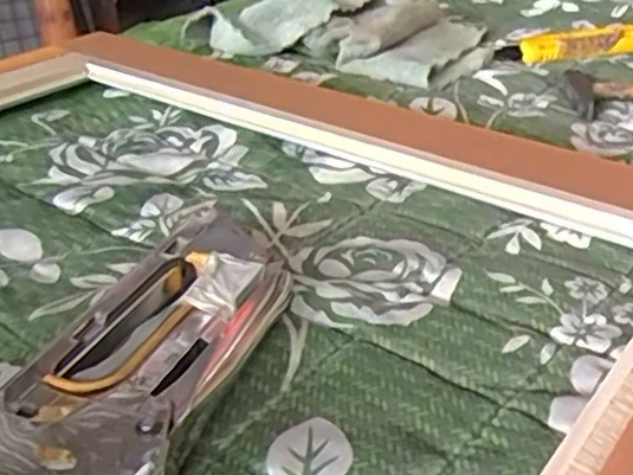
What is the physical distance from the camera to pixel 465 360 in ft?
0.981

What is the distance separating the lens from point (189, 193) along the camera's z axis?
0.450 m

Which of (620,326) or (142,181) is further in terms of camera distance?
(142,181)

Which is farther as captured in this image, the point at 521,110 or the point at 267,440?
the point at 521,110

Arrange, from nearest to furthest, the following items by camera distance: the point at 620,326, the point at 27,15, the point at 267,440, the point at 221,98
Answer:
the point at 267,440
the point at 620,326
the point at 221,98
the point at 27,15

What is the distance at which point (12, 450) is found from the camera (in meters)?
0.240

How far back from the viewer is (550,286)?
13.39 inches

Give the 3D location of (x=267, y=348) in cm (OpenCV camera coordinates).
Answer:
(-2.0, 4.7, 31.2)

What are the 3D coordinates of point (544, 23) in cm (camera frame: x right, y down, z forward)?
(22.1, -20.7, 72.0)

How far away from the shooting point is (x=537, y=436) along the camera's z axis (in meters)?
0.260

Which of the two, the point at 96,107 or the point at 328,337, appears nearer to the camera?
the point at 328,337

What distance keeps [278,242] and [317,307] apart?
0.070 metres

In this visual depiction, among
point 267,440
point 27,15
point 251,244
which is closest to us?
point 267,440

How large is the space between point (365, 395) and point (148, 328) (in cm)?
8.9

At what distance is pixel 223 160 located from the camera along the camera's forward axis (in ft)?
1.612

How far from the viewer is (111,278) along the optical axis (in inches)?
14.23

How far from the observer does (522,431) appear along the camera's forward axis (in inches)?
10.33

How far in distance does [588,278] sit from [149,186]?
0.258 m

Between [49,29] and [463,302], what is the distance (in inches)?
89.36

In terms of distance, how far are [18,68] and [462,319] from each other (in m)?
0.428

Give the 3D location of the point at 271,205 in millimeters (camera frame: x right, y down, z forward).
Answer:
(-25, -18, 419)

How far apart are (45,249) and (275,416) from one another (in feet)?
0.593

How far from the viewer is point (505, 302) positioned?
1.093 ft
